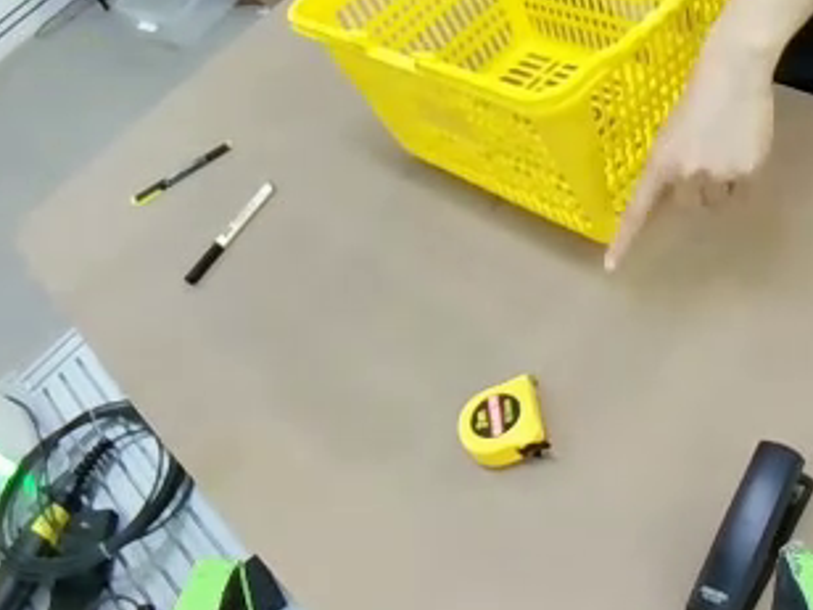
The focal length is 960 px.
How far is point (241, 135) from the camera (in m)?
1.076
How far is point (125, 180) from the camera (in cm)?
110.5
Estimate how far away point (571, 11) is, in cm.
91.1
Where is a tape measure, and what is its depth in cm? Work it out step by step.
Pixel: (502, 426)
Opposite edges: (459, 439), (539, 412)
Apparent span = √((539 − 459)² + (439 − 412)²) = 84 px
Real span ≈ 6.0 cm
Distance from the camera = focal length × real span ÷ apparent span = 960 × 6.0 ÷ 84 = 68.6 cm
